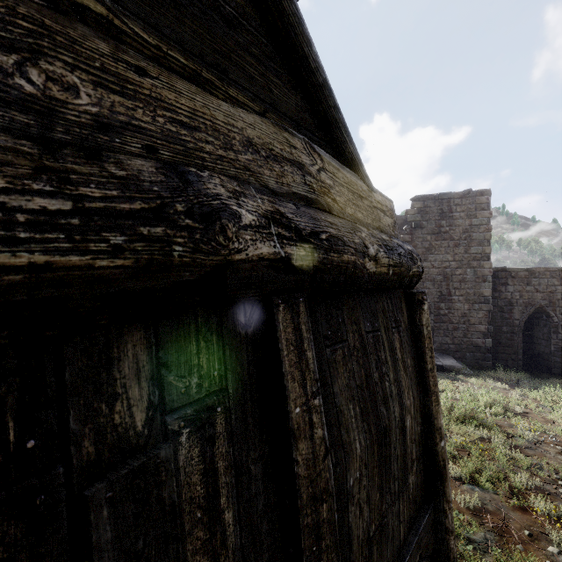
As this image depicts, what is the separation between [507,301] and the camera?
17.0 metres

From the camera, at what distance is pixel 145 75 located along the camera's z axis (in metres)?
0.90

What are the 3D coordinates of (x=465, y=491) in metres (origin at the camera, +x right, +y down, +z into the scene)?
(3.25, 3.70, 4.95)

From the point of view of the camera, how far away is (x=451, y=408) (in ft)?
29.1

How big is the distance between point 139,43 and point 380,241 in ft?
5.61

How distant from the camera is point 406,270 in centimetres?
240

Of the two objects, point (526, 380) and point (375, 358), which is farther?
point (526, 380)

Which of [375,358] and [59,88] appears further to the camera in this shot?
[375,358]

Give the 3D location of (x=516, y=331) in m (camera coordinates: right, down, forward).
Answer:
(14.15, 3.03, 16.86)

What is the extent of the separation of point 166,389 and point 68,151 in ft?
2.31

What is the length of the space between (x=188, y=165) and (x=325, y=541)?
5.45 feet

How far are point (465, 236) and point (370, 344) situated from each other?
59.9 ft

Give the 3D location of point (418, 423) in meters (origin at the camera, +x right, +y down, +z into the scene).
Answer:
(1.25, 1.30, 2.55)

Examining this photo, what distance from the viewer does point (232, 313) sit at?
107cm

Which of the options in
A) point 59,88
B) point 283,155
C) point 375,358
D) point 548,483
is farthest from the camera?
point 548,483

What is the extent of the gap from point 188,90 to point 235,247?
1.99 feet

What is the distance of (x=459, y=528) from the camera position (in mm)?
4215

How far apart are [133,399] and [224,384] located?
31 centimetres

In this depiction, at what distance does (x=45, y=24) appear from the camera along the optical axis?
73 cm

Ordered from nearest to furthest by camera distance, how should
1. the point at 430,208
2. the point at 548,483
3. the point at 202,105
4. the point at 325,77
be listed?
1. the point at 202,105
2. the point at 325,77
3. the point at 548,483
4. the point at 430,208

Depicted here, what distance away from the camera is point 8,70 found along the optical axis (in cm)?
67

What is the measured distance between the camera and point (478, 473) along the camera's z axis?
5684mm

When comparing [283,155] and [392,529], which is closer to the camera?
[283,155]
